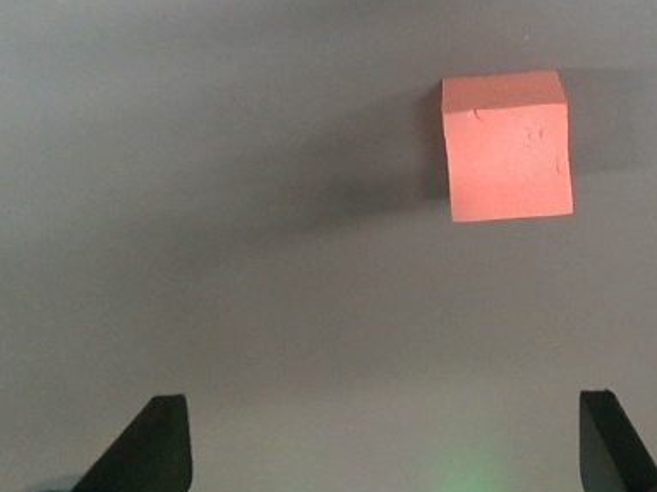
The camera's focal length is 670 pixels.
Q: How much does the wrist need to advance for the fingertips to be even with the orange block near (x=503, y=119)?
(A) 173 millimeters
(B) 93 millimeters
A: (A)
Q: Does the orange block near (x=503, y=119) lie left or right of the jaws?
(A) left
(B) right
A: (B)
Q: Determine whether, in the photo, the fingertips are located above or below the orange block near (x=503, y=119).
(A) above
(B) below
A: (B)
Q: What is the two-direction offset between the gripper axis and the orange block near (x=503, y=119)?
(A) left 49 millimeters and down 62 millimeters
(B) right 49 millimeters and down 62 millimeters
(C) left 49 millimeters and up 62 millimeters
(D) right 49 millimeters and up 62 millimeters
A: (D)
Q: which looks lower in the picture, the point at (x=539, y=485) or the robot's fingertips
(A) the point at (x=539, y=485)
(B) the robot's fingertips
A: (A)
